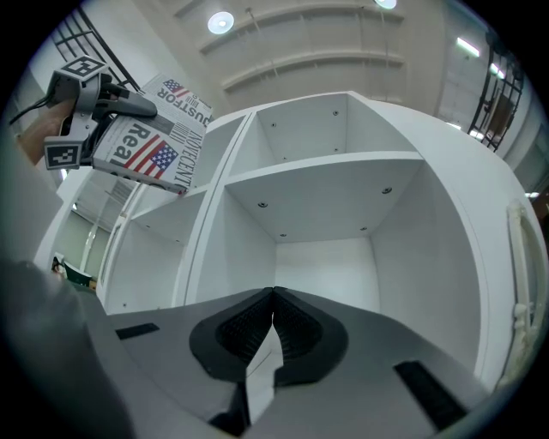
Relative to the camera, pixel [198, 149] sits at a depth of 0.23m.
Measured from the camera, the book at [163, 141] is 0.16m away.
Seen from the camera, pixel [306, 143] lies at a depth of 0.39m.
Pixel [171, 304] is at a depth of 0.38m.
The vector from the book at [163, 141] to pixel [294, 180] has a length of 0.23m.
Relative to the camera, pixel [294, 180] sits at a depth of 0.15m.
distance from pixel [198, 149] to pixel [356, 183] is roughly 0.29m
